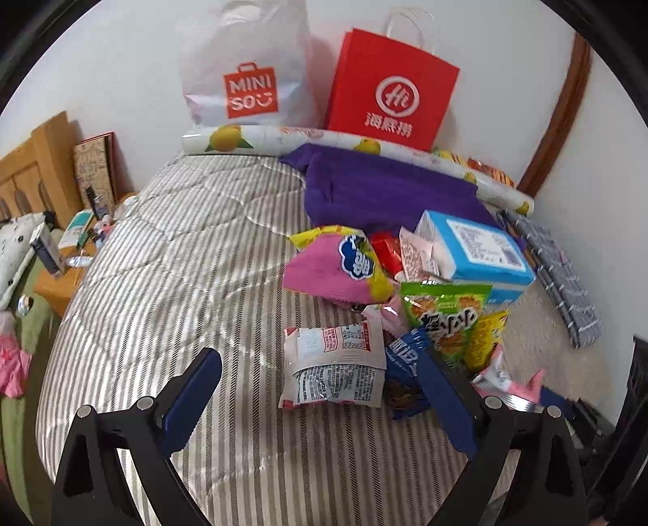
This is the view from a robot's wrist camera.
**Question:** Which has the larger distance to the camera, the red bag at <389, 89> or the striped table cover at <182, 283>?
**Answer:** red bag

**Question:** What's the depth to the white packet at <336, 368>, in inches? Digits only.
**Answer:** 6.0

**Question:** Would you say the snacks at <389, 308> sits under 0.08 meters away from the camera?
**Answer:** No.

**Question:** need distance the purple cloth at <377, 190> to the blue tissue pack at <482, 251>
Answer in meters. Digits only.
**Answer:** 0.202

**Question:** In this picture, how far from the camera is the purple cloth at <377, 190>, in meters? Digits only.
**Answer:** 0.370

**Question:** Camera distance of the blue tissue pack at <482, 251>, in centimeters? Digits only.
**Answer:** 22.4

